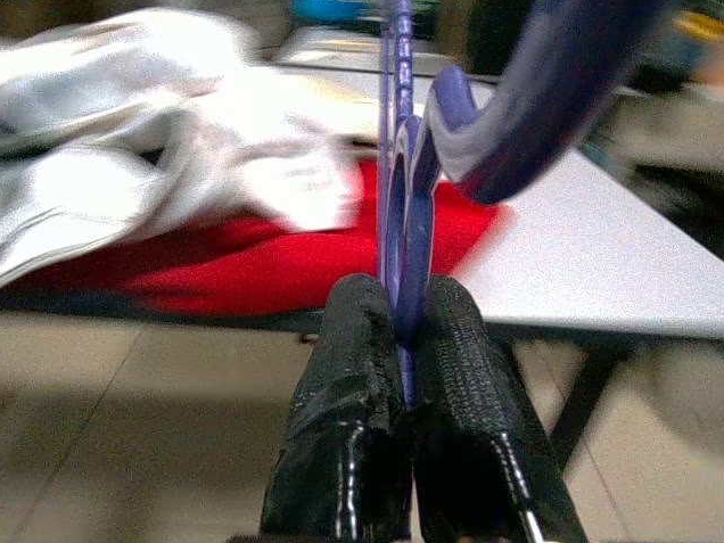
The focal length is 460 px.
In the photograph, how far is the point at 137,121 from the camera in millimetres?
264

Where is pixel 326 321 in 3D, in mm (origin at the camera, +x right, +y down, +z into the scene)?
(-6, 8, 74)

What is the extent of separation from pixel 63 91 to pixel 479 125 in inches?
11.71

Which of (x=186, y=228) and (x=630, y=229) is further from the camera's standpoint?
(x=630, y=229)

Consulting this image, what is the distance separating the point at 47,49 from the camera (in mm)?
270

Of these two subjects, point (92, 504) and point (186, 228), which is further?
point (92, 504)

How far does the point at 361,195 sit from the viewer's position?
309 mm

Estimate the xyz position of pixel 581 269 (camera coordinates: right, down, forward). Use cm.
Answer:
(15.4, -0.1, 32.1)

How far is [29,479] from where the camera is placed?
2.906ft

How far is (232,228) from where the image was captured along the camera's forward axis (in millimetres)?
251

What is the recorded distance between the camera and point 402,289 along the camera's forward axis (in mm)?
78

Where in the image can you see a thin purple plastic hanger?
(398, 203)

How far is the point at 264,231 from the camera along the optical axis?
25.3 centimetres

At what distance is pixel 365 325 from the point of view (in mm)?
70

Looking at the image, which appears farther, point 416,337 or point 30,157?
point 30,157

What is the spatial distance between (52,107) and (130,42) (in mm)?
67

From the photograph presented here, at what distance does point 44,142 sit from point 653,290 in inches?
15.56

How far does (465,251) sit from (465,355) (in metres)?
0.24
